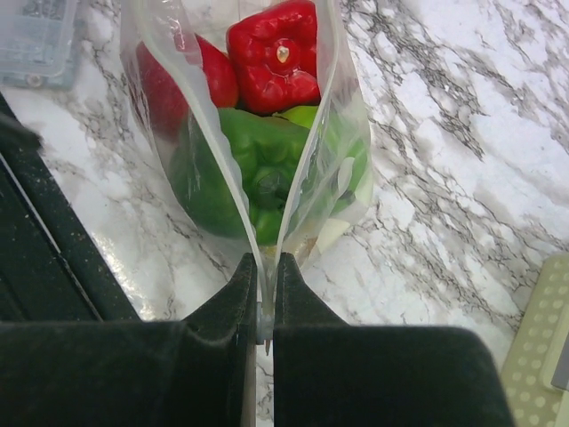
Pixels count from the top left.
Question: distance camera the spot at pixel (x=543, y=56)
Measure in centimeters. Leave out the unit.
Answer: 42.5

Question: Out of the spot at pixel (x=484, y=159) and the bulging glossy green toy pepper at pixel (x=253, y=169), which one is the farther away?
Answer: spot at pixel (x=484, y=159)

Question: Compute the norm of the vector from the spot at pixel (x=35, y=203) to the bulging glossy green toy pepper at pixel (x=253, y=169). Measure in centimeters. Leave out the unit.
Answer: 25.4

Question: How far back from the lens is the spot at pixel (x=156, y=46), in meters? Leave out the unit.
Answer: 0.139

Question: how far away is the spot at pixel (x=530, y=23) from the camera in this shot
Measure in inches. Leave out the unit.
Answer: 17.1

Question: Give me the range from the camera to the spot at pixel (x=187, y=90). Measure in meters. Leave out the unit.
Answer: 0.133

